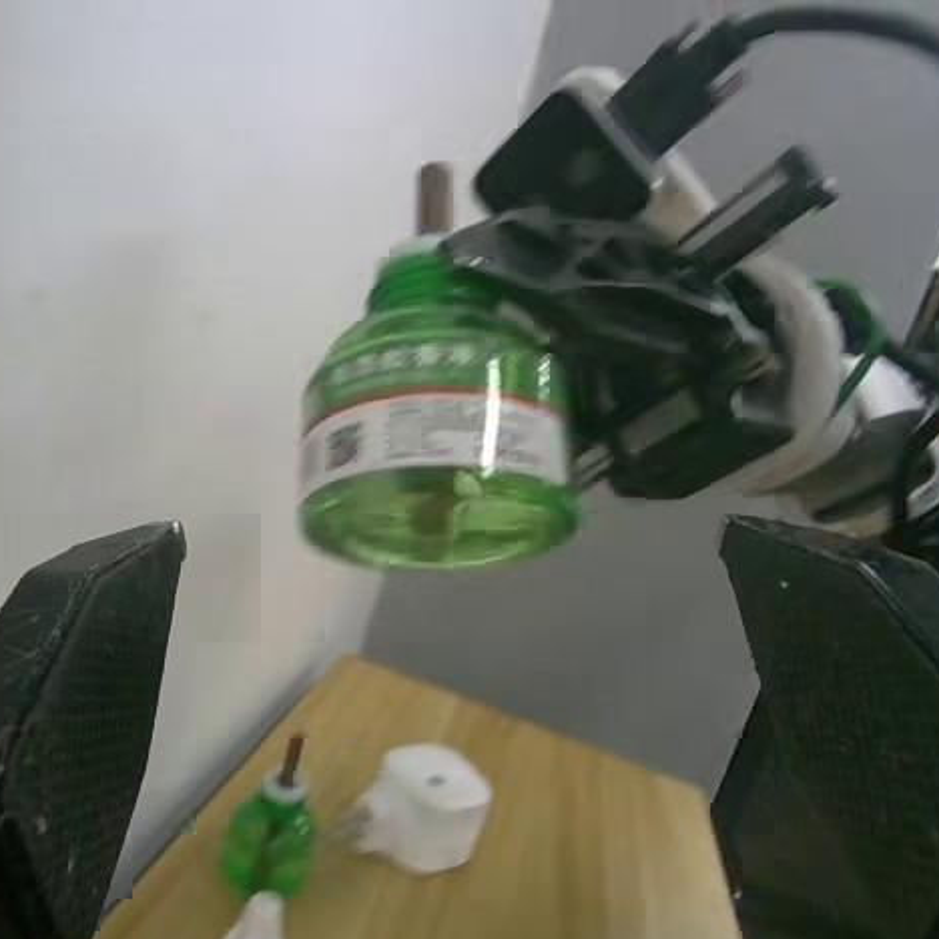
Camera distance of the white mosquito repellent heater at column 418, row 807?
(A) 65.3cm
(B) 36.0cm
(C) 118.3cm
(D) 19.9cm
(B) 36.0cm
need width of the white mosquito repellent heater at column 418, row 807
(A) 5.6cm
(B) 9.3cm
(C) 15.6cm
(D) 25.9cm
(A) 5.6cm
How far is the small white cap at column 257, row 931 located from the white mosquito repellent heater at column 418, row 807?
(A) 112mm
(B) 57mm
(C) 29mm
(A) 112mm
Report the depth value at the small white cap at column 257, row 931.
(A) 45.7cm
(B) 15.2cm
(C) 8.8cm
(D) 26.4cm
(D) 26.4cm
